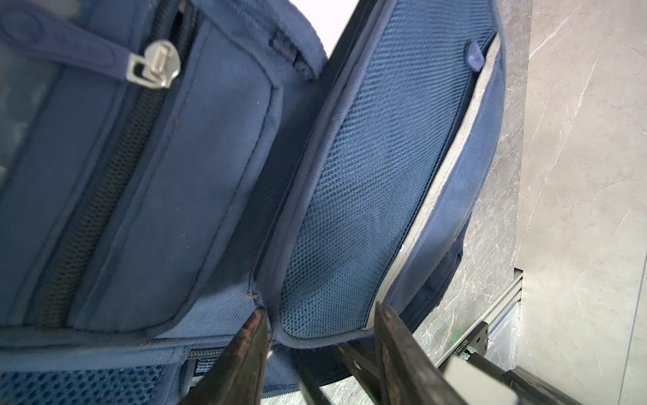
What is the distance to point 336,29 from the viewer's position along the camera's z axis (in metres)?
0.109

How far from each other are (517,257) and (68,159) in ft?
2.622

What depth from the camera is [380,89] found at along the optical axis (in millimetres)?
97

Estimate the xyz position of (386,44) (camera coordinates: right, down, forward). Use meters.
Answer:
(0.026, -0.057, 0.093)

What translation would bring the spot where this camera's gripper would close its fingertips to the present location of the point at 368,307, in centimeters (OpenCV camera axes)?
(2.9, 1.4, 4.6)

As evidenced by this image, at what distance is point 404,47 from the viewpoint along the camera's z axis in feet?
0.326

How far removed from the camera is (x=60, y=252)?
75 mm

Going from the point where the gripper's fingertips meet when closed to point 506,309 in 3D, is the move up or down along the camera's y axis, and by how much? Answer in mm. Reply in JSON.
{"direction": "down", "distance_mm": 212}

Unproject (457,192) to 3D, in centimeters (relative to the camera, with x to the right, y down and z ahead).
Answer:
(9.7, -0.1, 16.3)

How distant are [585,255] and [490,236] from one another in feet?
0.784

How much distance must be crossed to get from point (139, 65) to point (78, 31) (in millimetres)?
14

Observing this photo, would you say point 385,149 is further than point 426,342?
No

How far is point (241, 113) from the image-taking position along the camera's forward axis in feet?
0.289

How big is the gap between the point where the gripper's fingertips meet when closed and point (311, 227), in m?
0.038

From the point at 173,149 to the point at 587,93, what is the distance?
0.690m

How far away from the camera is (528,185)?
1.762ft

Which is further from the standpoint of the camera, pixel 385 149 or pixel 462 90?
pixel 462 90

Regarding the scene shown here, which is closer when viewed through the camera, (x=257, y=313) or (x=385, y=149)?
(x=257, y=313)

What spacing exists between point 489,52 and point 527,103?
1.713ft

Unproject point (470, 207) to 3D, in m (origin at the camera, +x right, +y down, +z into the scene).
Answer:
(0.120, 0.010, 0.184)

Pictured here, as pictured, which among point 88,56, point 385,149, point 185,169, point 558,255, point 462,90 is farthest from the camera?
point 558,255

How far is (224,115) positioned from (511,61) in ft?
1.811

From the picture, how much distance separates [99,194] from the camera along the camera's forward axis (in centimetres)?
7.6

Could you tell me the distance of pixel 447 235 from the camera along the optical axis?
0.570ft

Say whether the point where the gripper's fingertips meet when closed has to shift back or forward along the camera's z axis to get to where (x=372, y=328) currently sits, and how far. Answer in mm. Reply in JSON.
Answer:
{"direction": "forward", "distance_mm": 53}

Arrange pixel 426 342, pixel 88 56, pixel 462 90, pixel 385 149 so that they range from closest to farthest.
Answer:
pixel 88 56, pixel 385 149, pixel 462 90, pixel 426 342

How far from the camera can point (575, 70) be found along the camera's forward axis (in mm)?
443
